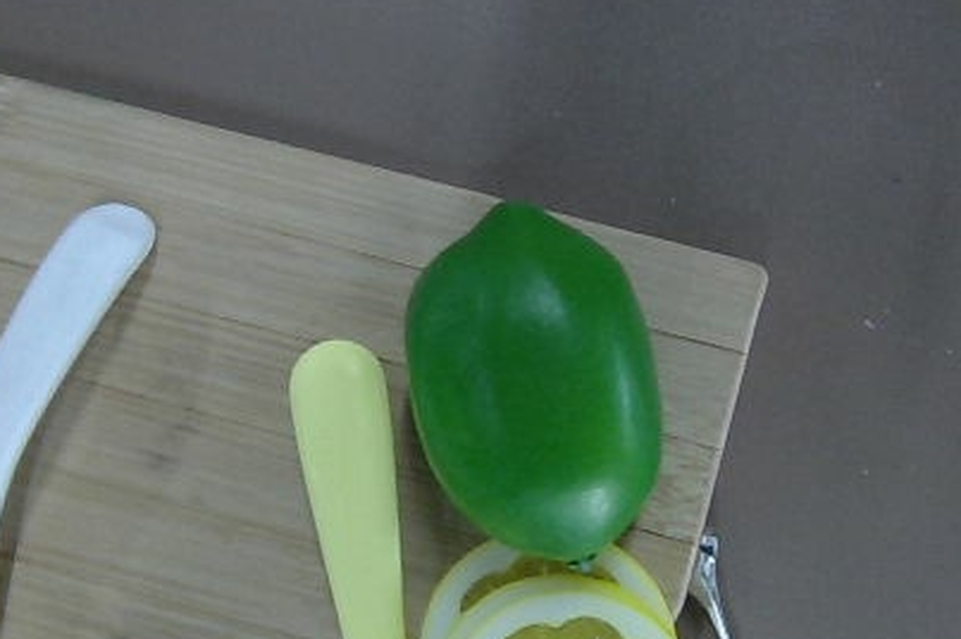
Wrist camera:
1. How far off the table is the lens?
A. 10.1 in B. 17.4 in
A
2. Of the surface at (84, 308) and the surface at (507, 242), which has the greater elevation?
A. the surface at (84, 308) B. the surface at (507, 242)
B
